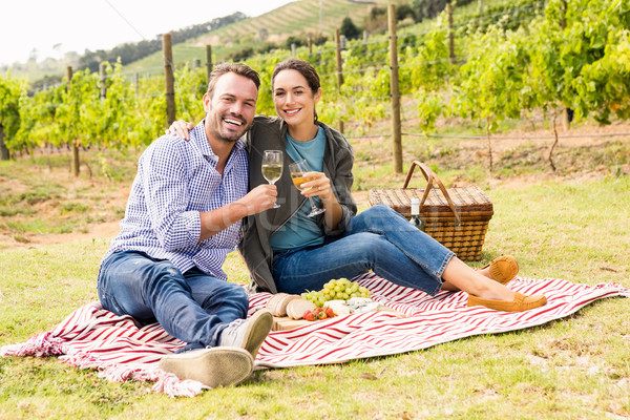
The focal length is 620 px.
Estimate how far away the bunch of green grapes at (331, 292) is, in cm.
335.2
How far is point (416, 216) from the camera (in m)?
4.184
